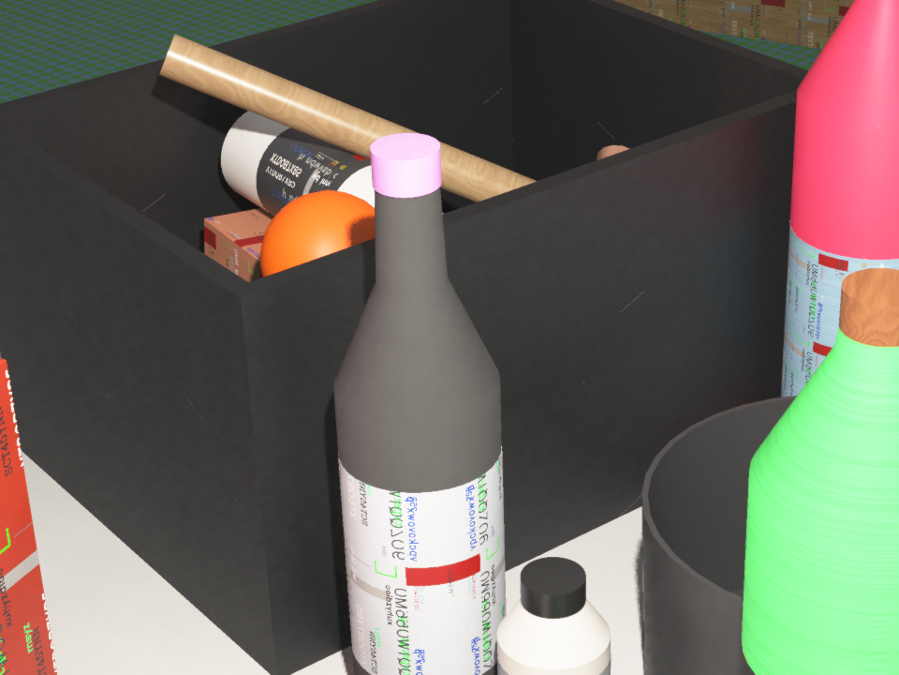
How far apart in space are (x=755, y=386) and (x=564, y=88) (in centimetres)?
26.1

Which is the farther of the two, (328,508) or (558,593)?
(328,508)

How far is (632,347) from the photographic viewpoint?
1071 millimetres

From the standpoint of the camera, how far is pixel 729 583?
3.411 ft

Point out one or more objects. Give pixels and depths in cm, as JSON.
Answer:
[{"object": "bottle", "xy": [553, 624], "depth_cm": 88.0}]

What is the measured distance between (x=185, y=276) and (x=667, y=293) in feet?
0.927

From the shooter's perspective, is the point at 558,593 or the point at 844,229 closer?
the point at 558,593

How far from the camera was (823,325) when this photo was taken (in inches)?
42.51

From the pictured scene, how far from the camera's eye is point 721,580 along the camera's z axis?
3.399ft

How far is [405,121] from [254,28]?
9.551ft

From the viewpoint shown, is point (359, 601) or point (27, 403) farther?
point (27, 403)

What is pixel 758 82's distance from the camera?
1.140 meters

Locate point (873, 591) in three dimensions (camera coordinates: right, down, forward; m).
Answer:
(0.150, 0.090, 0.690)

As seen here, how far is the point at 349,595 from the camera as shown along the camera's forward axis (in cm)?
93.3

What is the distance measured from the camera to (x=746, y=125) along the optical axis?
3.482 feet

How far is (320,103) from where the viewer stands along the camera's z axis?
43.31 inches

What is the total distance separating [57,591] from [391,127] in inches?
12.54

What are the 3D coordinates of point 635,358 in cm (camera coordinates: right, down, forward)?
(10.2, 1.2, 107.5)
